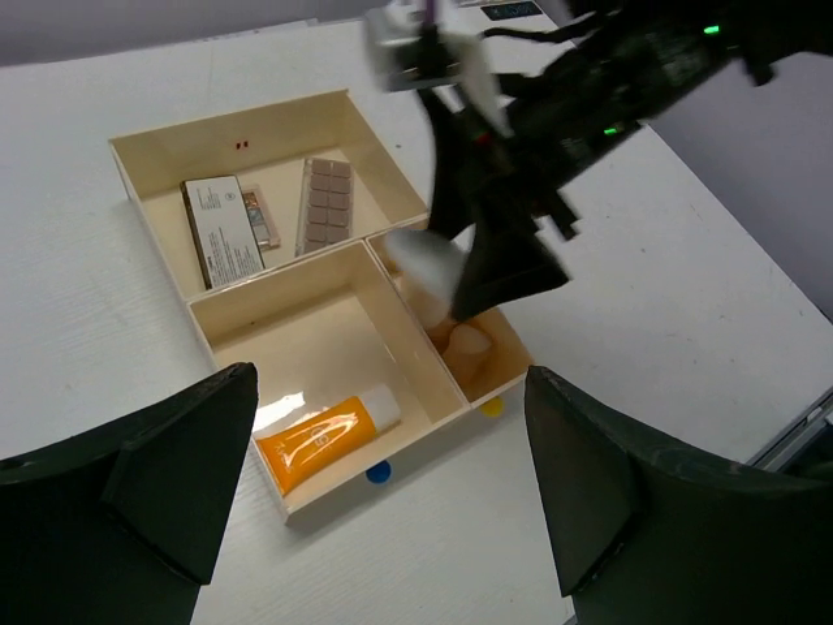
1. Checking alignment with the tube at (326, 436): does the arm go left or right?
left
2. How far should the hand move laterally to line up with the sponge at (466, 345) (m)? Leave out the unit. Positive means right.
+0.056
